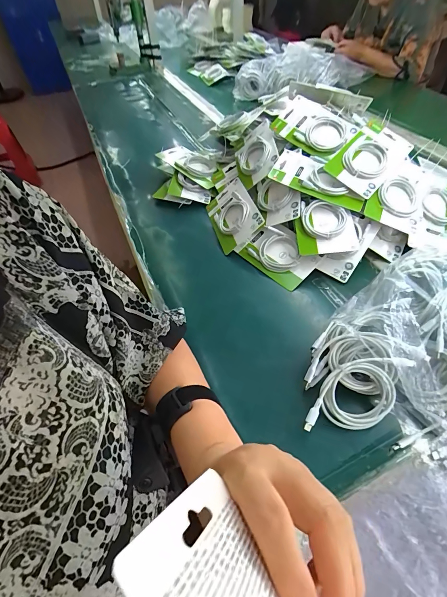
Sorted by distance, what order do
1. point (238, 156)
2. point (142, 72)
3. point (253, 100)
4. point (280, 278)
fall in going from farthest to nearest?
point (142, 72) > point (253, 100) > point (238, 156) > point (280, 278)

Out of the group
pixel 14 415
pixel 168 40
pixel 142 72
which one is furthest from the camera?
pixel 168 40

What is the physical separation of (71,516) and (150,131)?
1315mm

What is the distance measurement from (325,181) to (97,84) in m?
1.443

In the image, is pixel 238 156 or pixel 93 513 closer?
pixel 93 513

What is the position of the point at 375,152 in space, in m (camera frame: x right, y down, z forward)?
(0.294, -0.283, 0.591)

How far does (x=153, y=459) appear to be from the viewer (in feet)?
0.912

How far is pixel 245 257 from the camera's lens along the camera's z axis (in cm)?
59.9

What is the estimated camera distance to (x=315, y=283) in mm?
556

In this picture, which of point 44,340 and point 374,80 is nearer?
point 44,340

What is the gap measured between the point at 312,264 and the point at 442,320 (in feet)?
0.718

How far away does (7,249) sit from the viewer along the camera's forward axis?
0.193m

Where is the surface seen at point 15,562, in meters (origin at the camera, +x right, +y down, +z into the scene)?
(-0.119, 0.151, 0.175)

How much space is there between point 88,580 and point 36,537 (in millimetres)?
45

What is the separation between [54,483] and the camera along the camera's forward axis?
0.650 ft

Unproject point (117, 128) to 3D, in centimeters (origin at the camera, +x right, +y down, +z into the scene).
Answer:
(-47.6, -76.2, 137.0)

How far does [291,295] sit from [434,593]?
38.9cm

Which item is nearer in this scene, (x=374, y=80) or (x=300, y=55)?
(x=300, y=55)

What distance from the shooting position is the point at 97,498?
213 millimetres

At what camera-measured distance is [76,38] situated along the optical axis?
5.962 feet

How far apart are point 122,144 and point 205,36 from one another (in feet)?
3.030

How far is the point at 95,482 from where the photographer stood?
21.3cm

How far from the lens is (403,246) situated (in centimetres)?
59.3
